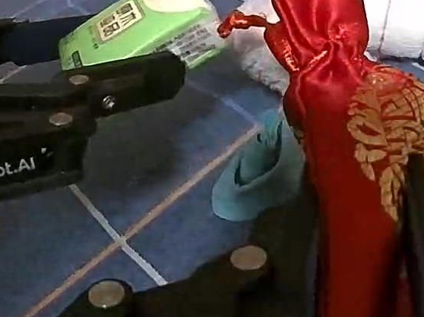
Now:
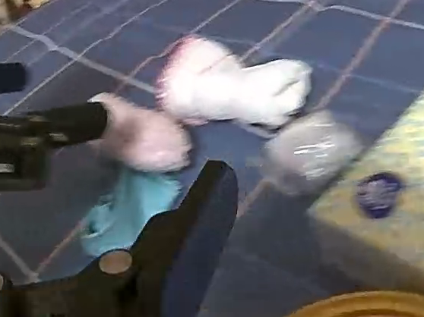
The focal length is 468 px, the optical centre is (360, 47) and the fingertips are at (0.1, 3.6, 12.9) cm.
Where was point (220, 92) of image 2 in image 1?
[413, 19]
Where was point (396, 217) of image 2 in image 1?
out of view
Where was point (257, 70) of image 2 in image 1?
out of view
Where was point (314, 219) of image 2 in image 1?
out of view
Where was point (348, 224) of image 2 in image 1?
out of view
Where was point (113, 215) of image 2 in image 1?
[274, 161]
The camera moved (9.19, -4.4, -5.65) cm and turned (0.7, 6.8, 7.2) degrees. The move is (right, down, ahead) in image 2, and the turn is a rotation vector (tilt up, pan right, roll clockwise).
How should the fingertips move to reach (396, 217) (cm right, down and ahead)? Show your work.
Match in image 1: out of view, so can't triangulate
Estimated depth ≈ 20.0 cm
Right of the camera ≈ 1.6 cm
Down from the camera ≈ 7.6 cm
From the fingertips = (right, down, depth) - fingertips = (1.6, 7.6, 20.0) - (0.1, 3.6, 12.9) = (1.5, 4.0, 7.1) cm
Between the fingers? no
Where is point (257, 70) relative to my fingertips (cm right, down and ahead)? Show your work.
Match in image 1: out of view, so can't triangulate
Estimated depth ≈ 31.3 cm
Right of the camera = (x - centre x) * depth / focal length = (257 - 360) * 31.3 / 468 = -6.9 cm
Down from the camera = (y - centre y) * depth / focal length = (70 - 47) * 31.3 / 468 = 1.5 cm
From the fingertips = (right, down, depth) - fingertips = (-6.9, 1.5, 31.3) - (0.1, 3.6, 12.9) = (-7.0, -2.1, 18.4) cm
Between the fingers? no
